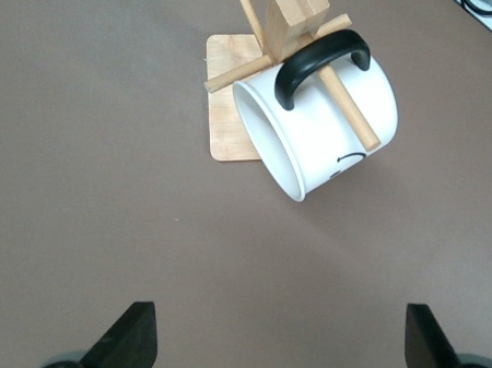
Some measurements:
<question>If x were measured rightward from the left edge, which of the black loop handle and the image centre would have the higher x, the centre or the object?</question>
<answer>the object</answer>
<question>Where, right or left, would the black loop handle be in a top-bottom flipped copy of the picture?</question>
<answer>right</answer>
